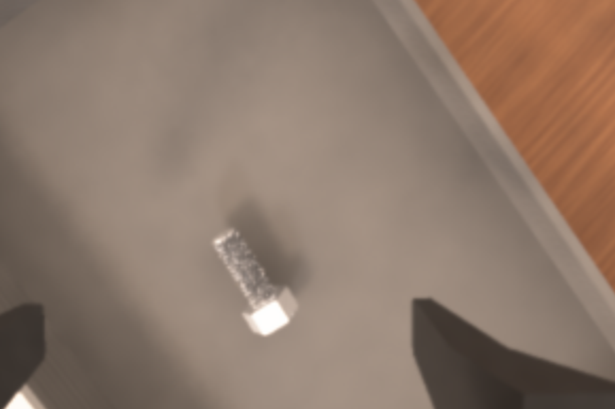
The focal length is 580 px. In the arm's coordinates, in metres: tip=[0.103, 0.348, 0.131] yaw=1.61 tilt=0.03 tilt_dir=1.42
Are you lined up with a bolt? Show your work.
Bolt: pixel (256, 286)
Going straight down, the gripper lands at: (238, 271)
Offset right in the image ≈ 0.007 m
Offset up in the image ≈ -0.001 m
Image right, in the arm's axes = (cos(yaw), sin(yaw)) = (cos(1.61), sin(1.61)) = (-0.039, 0.999)
Image up, in the arm's axes = (-sin(yaw), cos(yaw)) = (-0.999, -0.039)
Move = offset right · image right + offset up · image up = 0.007 · (-0.039, 0.999) + (-0.001) · (-0.999, -0.039) = (0.001, 0.007) m
New position = tip + move = (0.103, 0.348) + (0.001, 0.007) = (0.104, 0.355) m
Distance to move = √(0.001² + 0.007²) = 0.007 m
Lined up (within 0.02 m)? 0.007 < 0.02, so yes
